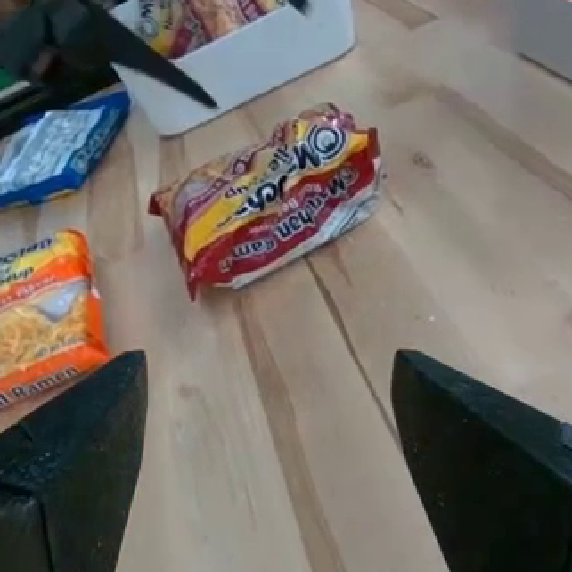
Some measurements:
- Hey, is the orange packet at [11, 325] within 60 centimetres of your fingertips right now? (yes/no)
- Yes
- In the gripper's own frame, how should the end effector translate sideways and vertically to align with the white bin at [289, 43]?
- 3.5 centimetres right, then 7.1 centimetres up
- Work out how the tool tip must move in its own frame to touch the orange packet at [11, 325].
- 13.0 centimetres left, then 7.9 centimetres down, then 19.4 centimetres forward
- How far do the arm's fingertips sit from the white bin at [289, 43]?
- 38.9 centimetres
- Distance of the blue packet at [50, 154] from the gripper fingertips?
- 43.2 centimetres
